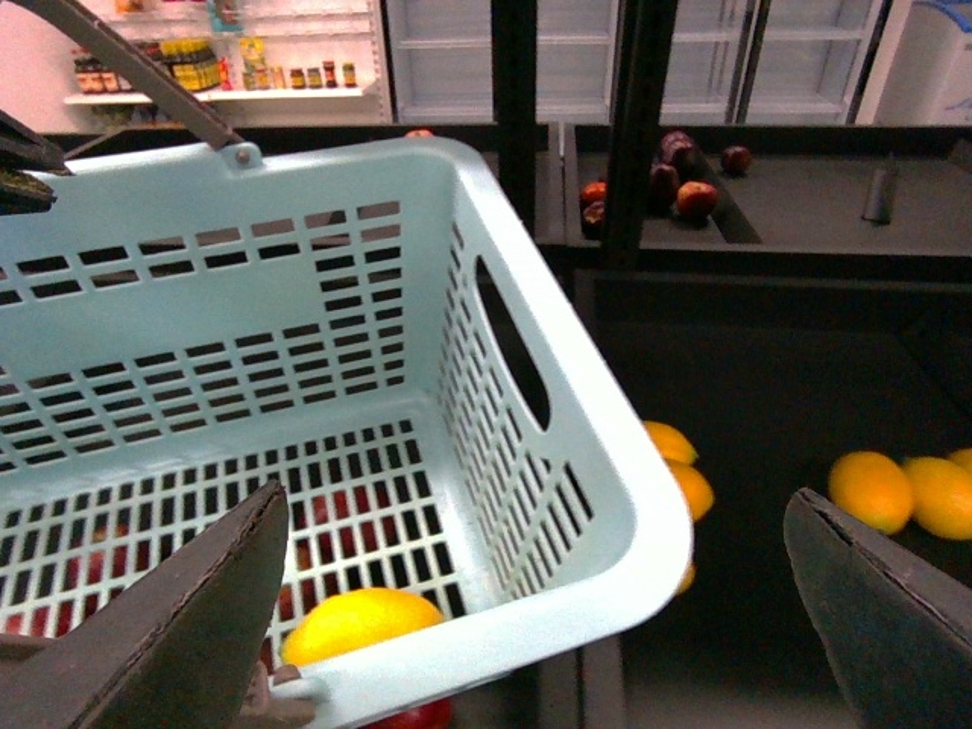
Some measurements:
Question: Estimate how much forward motion is left before the fingertips draw even with the lemon seen at (359, 618). Round it. Use a full sentence.
Answer: Measured along the approach axis, the fingertips are short of the lemon seen at (359, 618) by 0.11 m.

Question: In the approach direction, what's the distance between the fingertips and the light blue basket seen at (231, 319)? Round it. Use a full sentence.
Answer: Moving straight along its axis, the tool tip reaches the level of the light blue basket after 0.24 m.

Question: Give the lateral move that would center the gripper on the light blue basket. Round it. Use a full sentence.
Answer: The sideways correction needed to align the end effector with the light blue basket is 0.16 m left.

